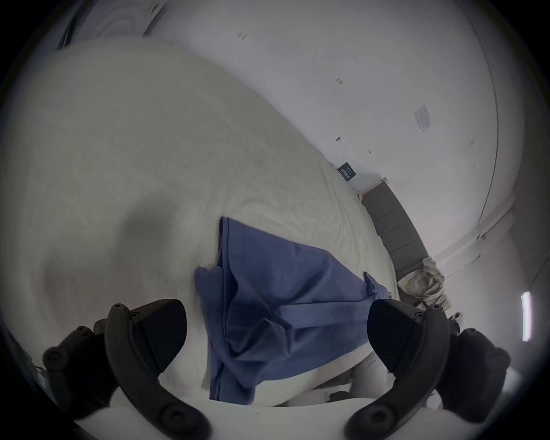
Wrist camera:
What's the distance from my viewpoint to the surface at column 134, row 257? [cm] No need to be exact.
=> Roughly 9 cm.
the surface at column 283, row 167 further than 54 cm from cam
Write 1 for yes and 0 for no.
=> 0
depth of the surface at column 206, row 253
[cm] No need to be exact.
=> The depth is 14 cm.
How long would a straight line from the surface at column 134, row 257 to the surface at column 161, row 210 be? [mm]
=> It's about 51 mm.
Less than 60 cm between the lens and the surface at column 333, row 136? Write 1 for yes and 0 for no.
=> 0
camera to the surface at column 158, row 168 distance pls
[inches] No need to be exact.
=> The camera is 6 in from the surface at column 158, row 168.
